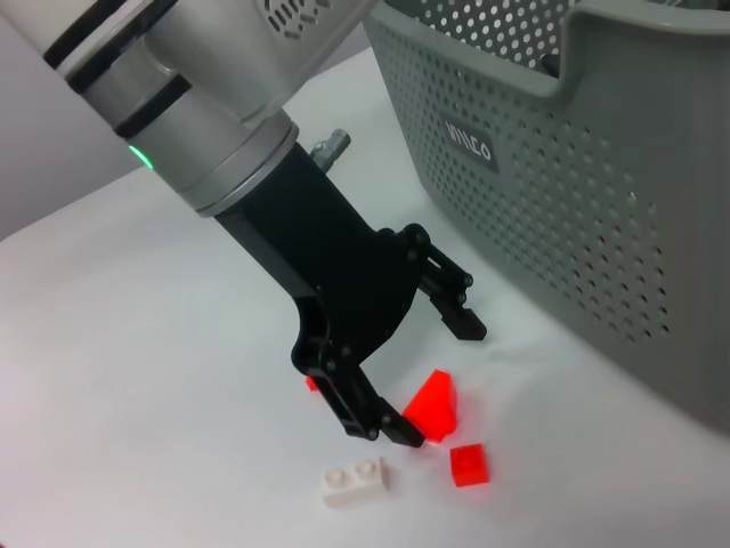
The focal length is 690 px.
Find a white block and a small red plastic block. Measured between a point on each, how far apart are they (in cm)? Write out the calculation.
White block: pixel (358, 482), depth ≈ 33.6 cm
Small red plastic block: pixel (470, 470), depth ≈ 31.6 cm
Gap in the image plane ≈ 5.2 cm
Depth gap = 33.6 - 31.6 = 2.0 cm
Total distance = √(gap in the image plane² + depth gap²) = √(5.2² + 2.0²) = 5.6 cm
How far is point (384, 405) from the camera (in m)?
0.318
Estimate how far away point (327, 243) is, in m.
0.276
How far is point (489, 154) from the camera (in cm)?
33.0
